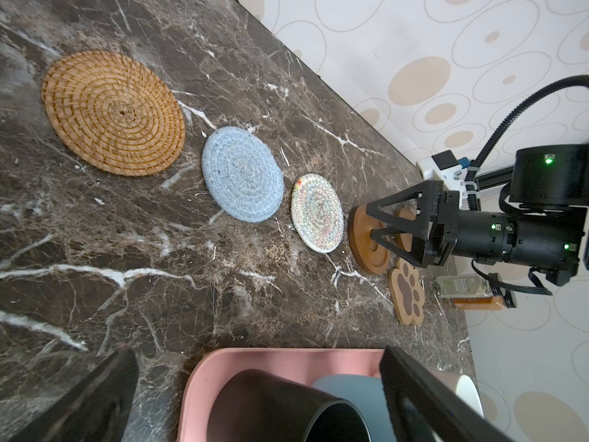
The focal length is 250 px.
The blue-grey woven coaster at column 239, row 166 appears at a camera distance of 27.5 centimeters.
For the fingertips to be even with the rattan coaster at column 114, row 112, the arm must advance 16.3 centimeters.
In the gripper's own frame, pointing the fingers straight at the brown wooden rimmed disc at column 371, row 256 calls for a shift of 18.5 centimeters to the right and 13.8 centimeters down.
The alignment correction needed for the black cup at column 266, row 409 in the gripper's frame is 0.6 centimeters to the right and 9.5 centimeters down.
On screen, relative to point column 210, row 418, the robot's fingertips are higher.
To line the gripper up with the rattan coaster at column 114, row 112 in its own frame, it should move 11.9 centimeters to the left and 7.1 centimeters up.
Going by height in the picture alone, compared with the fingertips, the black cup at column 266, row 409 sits lower.
